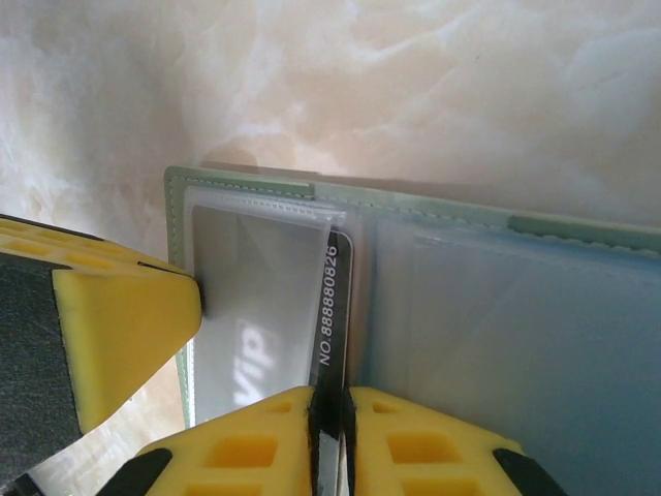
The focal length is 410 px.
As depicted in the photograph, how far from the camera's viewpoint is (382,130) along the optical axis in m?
0.08

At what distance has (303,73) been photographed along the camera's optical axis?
0.09m

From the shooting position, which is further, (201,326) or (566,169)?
(201,326)

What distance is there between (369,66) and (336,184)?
0.03 metres

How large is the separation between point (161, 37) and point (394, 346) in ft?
0.35

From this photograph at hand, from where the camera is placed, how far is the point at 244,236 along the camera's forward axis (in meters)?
0.11

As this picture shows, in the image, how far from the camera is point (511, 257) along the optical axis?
0.07 meters

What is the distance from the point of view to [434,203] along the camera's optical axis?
77 millimetres

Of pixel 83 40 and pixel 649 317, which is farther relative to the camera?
pixel 83 40

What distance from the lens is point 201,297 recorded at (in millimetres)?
125

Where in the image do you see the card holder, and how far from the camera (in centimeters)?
[249, 188], 10.7 centimeters

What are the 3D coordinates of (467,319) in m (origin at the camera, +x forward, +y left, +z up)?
(0.077, -0.026, -0.013)

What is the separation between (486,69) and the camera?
0.07 m

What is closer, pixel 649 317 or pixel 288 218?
pixel 649 317

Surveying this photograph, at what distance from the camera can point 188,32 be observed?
10.9 centimetres

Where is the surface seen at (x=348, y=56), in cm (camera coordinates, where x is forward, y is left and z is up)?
(8.2, -0.4, 4.0)

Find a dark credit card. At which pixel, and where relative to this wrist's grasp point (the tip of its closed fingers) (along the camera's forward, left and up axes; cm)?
(338, 300), offset (-0.4, -0.1, 2.5)

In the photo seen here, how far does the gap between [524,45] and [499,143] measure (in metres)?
0.01
